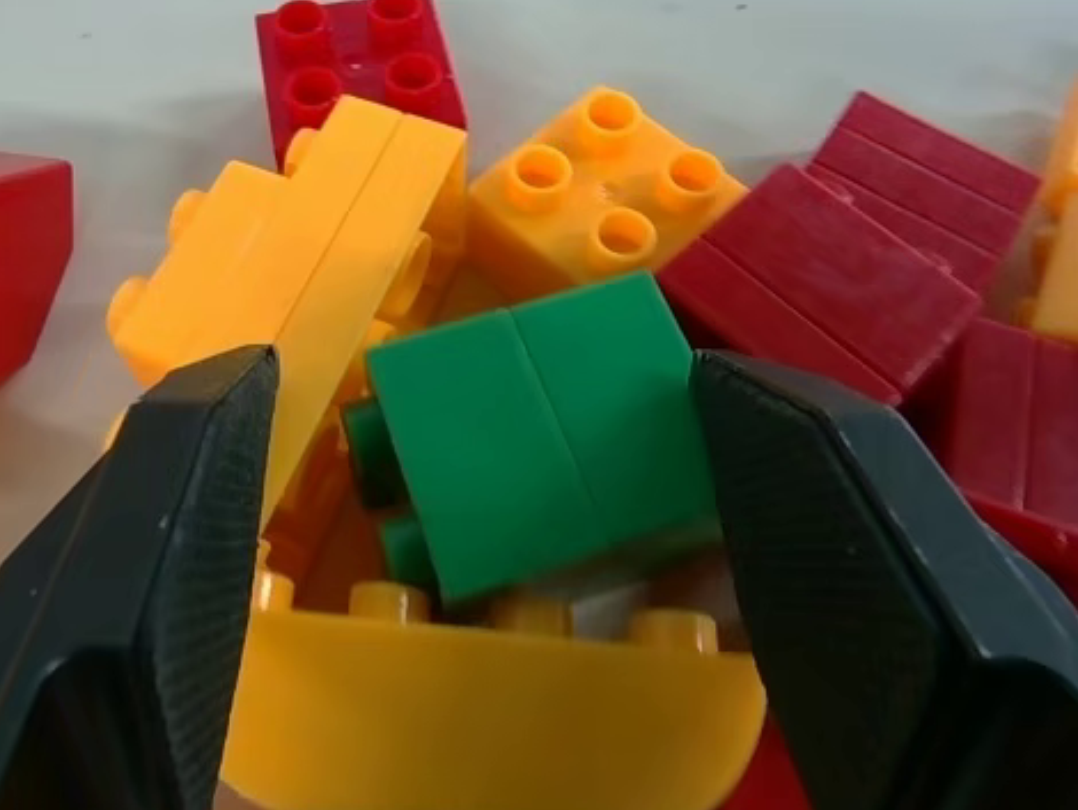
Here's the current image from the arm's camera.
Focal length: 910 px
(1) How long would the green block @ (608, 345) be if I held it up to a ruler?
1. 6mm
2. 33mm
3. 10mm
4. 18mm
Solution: 2
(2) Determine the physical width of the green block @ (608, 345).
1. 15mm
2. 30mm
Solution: 1
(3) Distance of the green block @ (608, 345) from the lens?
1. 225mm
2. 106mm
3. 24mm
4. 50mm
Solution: 2
